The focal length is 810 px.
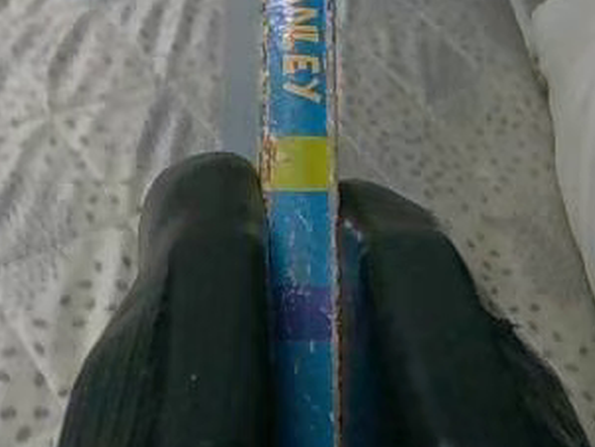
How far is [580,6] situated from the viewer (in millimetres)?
699

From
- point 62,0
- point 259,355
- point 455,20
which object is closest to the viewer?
point 259,355

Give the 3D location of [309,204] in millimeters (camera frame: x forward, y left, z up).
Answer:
(81, -1, 2)

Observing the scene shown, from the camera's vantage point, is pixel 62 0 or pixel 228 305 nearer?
pixel 228 305

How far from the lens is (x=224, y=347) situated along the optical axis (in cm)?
6.3

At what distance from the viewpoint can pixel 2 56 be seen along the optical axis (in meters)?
0.56

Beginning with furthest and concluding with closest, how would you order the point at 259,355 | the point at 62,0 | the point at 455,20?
the point at 455,20 → the point at 62,0 → the point at 259,355

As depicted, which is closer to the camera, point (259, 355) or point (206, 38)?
point (259, 355)

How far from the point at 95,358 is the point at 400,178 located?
21.42 inches

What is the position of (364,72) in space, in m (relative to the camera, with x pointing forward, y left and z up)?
(0.669, -0.056, 0.126)

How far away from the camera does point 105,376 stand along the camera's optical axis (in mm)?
66

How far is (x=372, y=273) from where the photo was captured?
74 millimetres

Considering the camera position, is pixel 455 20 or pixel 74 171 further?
pixel 455 20

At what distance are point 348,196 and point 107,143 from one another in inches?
18.60

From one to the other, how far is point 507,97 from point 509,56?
0.201 feet

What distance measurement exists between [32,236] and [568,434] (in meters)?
0.45

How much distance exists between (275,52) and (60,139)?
465 mm

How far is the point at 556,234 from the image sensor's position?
0.62 metres

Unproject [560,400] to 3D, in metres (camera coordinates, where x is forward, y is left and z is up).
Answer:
(0.070, -0.022, -0.015)

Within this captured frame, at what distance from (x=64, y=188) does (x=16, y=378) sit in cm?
13.1

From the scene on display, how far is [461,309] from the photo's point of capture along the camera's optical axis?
0.07 m

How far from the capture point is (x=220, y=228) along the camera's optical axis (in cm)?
7.6

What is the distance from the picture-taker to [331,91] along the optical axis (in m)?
0.09
